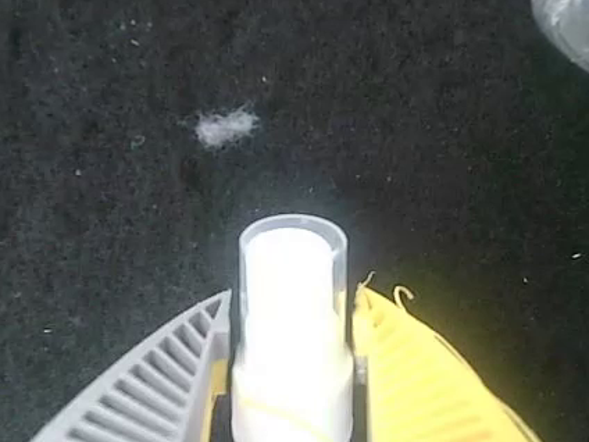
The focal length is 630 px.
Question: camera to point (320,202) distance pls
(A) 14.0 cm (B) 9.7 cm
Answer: A

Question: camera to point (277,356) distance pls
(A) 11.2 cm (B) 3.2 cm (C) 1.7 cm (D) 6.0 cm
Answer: A

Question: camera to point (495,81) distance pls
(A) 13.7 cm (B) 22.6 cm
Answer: A

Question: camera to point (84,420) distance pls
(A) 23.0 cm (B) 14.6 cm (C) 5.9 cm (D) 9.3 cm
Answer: D

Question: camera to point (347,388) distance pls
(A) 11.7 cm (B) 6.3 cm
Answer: A

